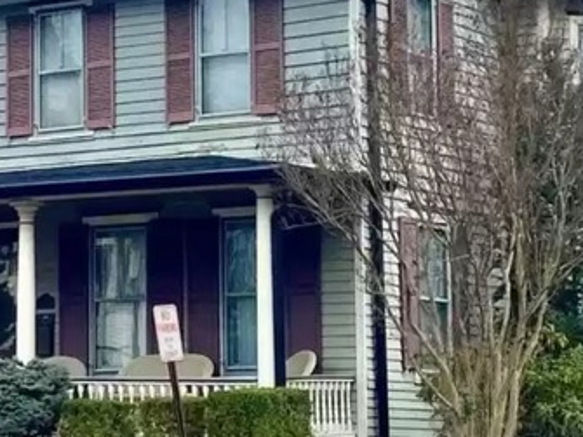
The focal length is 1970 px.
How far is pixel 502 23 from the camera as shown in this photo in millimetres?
19404

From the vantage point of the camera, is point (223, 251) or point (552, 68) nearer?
point (552, 68)

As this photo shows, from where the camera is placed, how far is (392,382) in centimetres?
2225

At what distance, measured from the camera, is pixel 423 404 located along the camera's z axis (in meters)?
22.5

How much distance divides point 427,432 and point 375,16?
4774 millimetres

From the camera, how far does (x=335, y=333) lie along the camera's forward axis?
2225 cm

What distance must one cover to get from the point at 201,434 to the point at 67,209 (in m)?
5.11

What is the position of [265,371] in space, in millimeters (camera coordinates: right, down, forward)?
(-270, 1580, 20444)

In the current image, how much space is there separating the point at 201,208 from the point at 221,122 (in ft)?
3.54

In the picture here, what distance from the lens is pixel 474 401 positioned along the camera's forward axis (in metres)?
19.0

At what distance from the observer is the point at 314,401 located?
2111 centimetres

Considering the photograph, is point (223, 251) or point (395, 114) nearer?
point (395, 114)

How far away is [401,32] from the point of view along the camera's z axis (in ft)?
68.3

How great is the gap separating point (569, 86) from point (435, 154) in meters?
1.55

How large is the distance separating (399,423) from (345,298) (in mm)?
1547

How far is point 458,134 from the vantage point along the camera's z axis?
747 inches

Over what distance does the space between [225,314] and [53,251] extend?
8.83 ft

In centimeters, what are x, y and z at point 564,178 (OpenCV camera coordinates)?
(260, -38, 1887)

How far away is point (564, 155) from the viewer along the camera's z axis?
18908 mm

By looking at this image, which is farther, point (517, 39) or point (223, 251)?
point (223, 251)

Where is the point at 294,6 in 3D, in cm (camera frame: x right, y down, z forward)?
(4, -243, 2254)
